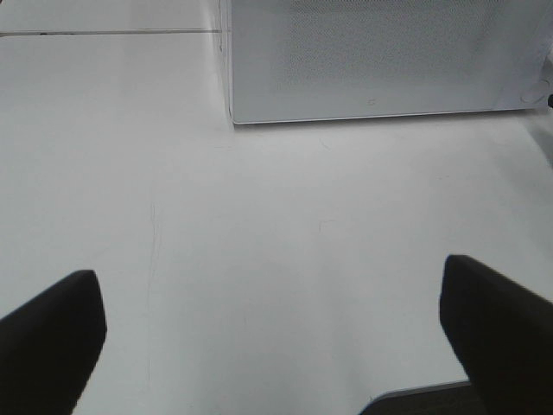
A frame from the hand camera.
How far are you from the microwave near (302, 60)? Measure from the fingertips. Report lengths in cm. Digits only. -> 39.1
